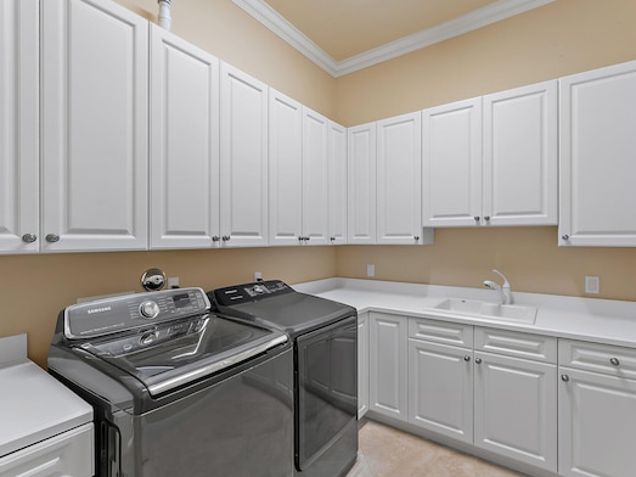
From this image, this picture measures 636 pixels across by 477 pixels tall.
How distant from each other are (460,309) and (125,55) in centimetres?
269

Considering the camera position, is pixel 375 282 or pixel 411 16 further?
pixel 375 282

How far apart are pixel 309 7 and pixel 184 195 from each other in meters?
1.90

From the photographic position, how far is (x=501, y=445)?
2.01 metres

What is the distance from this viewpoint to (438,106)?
267 cm

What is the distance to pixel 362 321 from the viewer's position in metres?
2.46

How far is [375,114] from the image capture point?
10.7 ft

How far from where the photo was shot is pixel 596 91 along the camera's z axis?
1.97m

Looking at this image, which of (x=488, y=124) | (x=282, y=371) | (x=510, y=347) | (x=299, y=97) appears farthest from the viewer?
(x=299, y=97)

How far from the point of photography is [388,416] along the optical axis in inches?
97.3

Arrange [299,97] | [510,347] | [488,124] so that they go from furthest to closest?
[299,97] > [488,124] > [510,347]

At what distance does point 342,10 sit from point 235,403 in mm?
2788

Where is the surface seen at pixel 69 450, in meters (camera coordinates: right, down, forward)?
(-0.72, 0.62, 0.98)

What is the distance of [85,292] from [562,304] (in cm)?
291

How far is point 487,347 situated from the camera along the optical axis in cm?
205

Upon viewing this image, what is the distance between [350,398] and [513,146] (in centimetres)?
196

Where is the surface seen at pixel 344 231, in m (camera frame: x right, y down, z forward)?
(0.24, -0.06, 3.01)

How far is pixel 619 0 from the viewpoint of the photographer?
2.17m

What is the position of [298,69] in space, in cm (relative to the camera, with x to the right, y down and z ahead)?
(-17, -151, 304)

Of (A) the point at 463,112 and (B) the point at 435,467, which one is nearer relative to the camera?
(B) the point at 435,467

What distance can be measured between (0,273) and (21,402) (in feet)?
2.03

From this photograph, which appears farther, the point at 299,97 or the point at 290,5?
the point at 299,97

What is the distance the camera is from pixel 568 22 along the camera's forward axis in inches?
92.1
